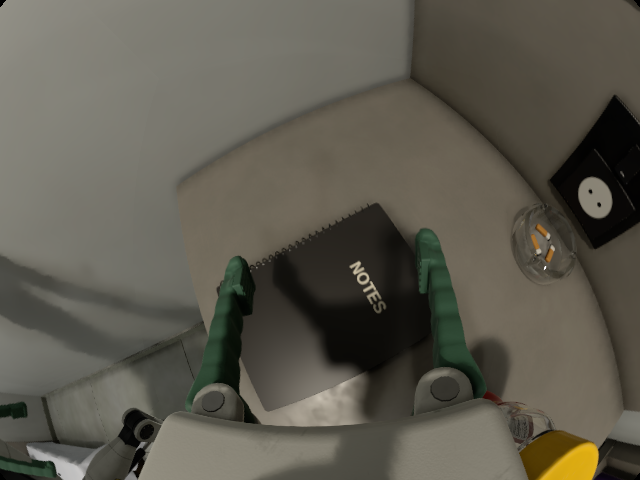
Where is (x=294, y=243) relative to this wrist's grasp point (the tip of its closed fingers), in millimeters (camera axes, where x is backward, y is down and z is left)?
(-95, -12, 37)

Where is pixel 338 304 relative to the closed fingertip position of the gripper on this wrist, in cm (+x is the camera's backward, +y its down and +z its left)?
(-5.0, 4.7, -1.0)

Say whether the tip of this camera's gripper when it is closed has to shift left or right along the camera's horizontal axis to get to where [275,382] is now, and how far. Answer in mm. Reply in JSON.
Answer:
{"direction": "left", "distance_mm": 52}

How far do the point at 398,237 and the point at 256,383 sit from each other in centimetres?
21.2

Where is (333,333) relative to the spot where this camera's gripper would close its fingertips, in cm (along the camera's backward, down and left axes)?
(-4.0, 7.3, -0.4)

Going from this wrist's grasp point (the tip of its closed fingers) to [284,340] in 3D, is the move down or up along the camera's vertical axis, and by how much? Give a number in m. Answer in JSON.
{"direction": "down", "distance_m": 0.084}

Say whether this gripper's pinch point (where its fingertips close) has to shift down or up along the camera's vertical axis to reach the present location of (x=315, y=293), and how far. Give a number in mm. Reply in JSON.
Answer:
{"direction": "down", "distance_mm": 37}

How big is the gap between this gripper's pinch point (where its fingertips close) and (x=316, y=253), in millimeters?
74

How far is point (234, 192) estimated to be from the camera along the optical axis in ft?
1.035

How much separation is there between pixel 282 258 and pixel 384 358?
0.480 feet

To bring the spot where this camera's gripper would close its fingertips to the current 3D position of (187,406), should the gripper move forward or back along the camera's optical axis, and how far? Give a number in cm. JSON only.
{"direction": "back", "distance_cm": 11.2}

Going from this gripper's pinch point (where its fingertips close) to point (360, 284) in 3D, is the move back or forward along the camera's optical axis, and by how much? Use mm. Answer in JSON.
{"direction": "forward", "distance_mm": 54}

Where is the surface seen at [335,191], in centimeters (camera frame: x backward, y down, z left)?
(-28.8, -6.0, -1.9)

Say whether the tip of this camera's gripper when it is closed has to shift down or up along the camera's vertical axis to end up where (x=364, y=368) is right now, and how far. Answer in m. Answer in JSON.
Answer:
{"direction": "down", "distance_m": 0.104}

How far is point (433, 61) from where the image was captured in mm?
285

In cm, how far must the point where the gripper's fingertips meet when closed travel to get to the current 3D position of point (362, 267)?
7.0

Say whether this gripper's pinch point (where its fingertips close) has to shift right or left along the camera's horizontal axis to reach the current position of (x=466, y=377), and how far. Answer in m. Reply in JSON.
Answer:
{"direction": "right", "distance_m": 0.037}

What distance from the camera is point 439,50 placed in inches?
10.11

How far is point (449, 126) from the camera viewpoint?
30.4 cm

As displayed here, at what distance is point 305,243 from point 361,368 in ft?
0.461
